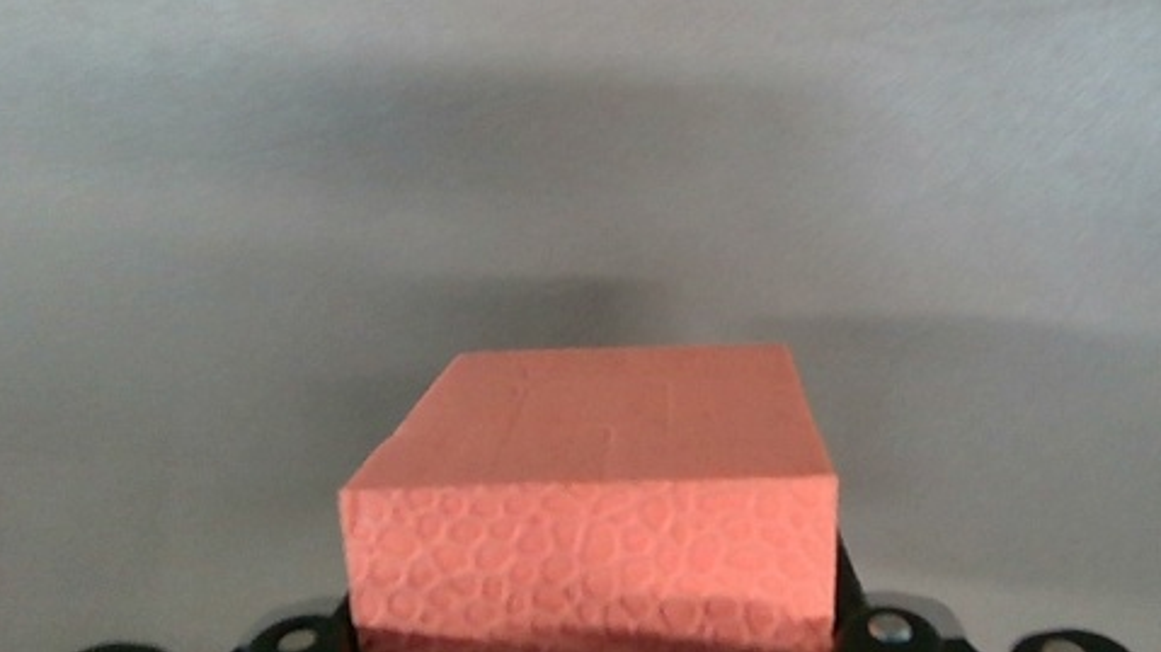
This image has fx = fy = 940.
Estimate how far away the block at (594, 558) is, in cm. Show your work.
True size: about 6.0 cm
Edges: (347, 558), (834, 558)
Apparent size = 834 - 347 = 487 px
Depth = focal length * true size / apparent size = 940 * 6.0 / 487 = 11.6 cm
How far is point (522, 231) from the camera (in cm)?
25.0
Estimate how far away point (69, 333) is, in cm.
26.6
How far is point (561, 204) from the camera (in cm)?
24.8
